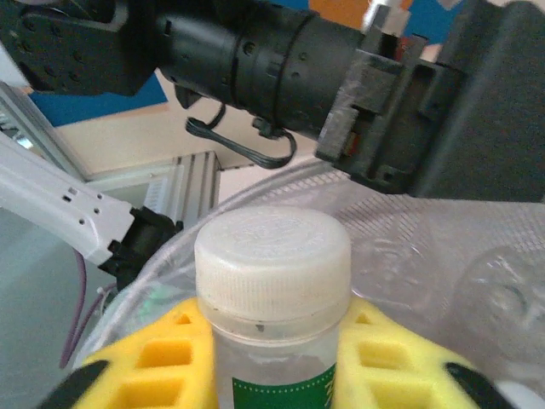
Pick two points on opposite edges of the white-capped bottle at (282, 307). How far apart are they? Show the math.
Real span ≈ 3.6 cm
Edges: (199, 307), (347, 307)
Apparent span = 347 - 199 = 148 px
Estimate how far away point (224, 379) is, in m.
0.081
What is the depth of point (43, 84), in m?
0.189
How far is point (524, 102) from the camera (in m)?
0.095
